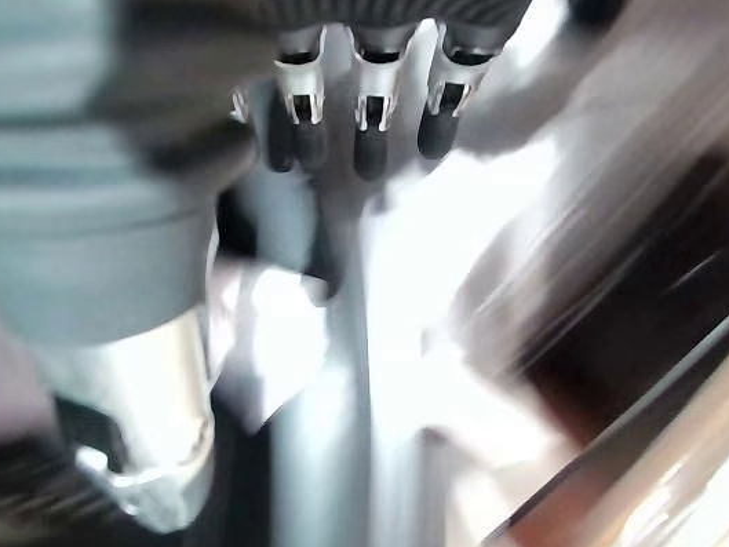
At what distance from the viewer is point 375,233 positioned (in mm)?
181

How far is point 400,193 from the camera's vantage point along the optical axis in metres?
0.181

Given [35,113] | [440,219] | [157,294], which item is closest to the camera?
[35,113]

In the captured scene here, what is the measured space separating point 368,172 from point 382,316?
2.33 inches

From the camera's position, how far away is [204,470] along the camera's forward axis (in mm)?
90

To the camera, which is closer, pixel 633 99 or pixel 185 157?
pixel 185 157

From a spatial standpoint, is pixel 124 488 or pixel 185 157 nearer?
pixel 185 157

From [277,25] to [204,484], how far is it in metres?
0.092

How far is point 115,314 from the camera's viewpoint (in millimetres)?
62

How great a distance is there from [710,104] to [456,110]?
127 millimetres

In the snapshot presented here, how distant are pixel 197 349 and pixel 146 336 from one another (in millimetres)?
12

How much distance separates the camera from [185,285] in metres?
0.067

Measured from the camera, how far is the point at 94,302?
6.0cm

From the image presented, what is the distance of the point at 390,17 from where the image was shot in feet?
0.240

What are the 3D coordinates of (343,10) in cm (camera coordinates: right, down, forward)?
(-0.3, -4.0, 6.6)

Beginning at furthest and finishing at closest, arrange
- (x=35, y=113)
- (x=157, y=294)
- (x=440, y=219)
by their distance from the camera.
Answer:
(x=440, y=219)
(x=157, y=294)
(x=35, y=113)

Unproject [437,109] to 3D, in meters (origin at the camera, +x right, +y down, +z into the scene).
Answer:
(0.022, -0.051, 0.139)

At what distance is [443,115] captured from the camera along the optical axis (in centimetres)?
14.2

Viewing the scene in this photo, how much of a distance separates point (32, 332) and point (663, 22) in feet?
0.780

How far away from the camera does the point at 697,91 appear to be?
0.194 metres

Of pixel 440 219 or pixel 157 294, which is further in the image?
pixel 440 219

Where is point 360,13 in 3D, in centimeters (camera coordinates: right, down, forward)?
(-0.1, -4.1, 6.9)
